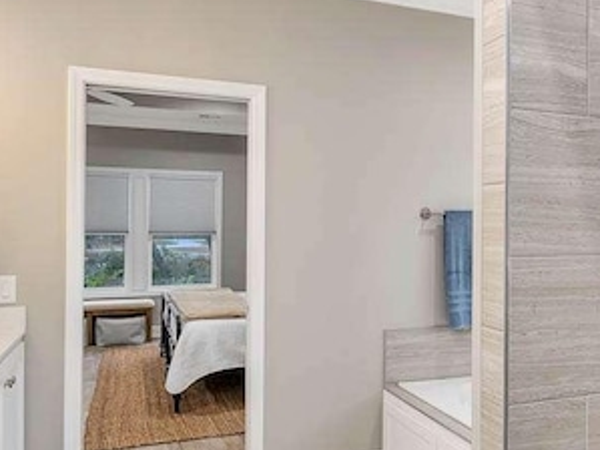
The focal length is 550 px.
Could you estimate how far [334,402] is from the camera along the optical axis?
2990mm

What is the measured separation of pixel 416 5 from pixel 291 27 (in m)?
0.77

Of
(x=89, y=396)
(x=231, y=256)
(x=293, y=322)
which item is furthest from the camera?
(x=231, y=256)

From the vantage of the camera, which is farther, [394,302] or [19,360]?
[394,302]

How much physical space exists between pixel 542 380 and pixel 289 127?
2253mm

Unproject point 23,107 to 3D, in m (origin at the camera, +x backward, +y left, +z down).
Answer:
(-2.68, 1.24, -0.52)

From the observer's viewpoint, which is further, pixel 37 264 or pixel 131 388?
pixel 131 388

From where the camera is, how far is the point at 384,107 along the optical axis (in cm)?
317

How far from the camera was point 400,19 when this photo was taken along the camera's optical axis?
10.6 feet

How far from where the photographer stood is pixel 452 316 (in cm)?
311

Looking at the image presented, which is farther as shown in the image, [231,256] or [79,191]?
[231,256]

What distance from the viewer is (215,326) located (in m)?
4.24

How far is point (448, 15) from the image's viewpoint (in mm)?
3308

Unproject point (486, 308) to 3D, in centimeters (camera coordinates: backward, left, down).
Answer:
(-99, -35, 16)

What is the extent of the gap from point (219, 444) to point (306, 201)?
177 centimetres

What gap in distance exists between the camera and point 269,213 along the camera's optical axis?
9.69ft

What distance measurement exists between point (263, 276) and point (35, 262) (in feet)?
3.50

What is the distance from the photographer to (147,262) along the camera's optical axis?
7.45m

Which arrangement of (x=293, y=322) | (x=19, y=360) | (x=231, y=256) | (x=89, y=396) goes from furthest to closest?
(x=231, y=256)
(x=89, y=396)
(x=293, y=322)
(x=19, y=360)

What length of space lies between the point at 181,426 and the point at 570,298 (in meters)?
3.51

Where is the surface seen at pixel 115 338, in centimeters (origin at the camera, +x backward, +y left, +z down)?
(-683, 221, 141)

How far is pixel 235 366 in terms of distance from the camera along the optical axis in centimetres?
426

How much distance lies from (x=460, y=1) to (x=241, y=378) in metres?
3.46
